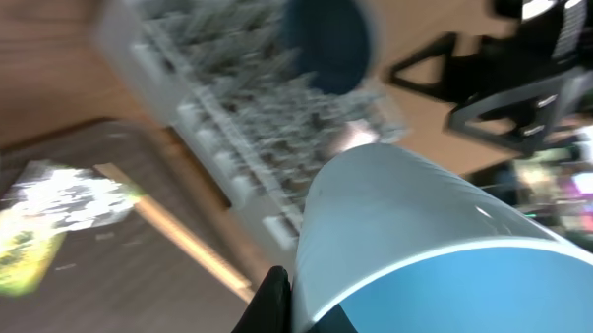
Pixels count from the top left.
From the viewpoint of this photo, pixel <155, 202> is 405 mm away.
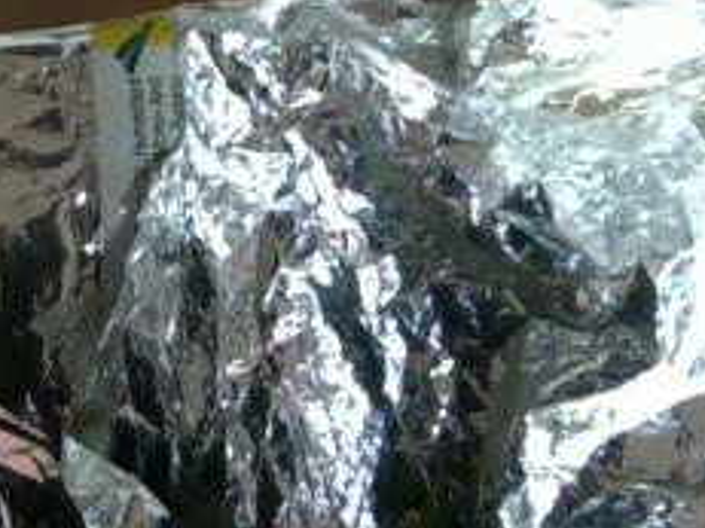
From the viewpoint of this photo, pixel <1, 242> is 90 mm away.
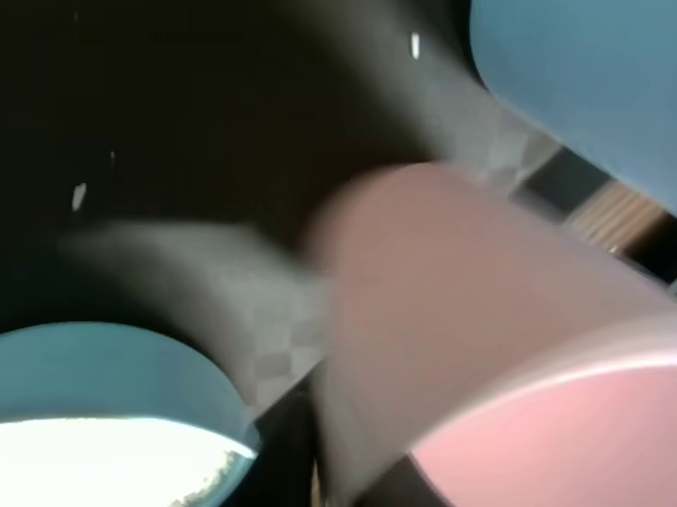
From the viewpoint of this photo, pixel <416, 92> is 125 mm away.
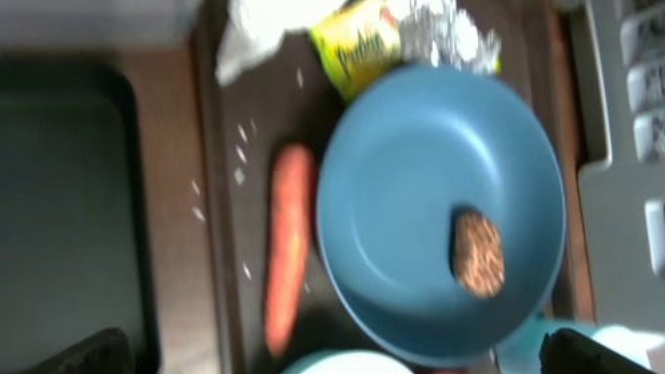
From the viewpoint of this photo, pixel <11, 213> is 244 mm away.
